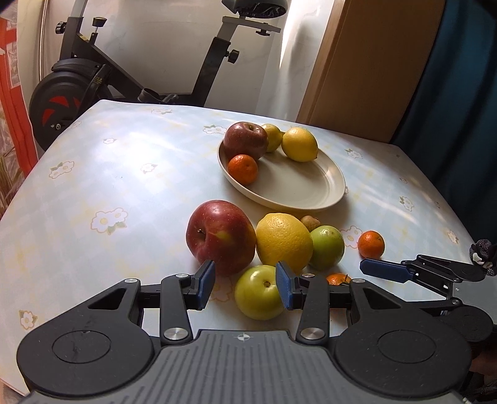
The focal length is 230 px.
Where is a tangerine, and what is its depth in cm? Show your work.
Pixel: (243, 168)
Opposite edges: (232, 157), (255, 180)
Size in pixels = √((255 − 232)² + (180 − 157)²) = 33 px
True size ≈ 4.2 cm
Depth = focal length × true size ÷ size in pixels = 230 × 4.2 ÷ 33 = 29.3 cm
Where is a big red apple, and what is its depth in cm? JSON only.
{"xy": [218, 238], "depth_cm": 18.4}
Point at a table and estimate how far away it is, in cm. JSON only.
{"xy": [109, 174], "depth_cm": 28.1}
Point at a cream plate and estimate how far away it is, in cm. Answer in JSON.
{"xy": [311, 192], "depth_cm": 33.0}
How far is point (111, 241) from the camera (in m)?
0.215
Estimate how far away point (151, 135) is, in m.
0.366
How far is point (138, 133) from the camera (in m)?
0.362
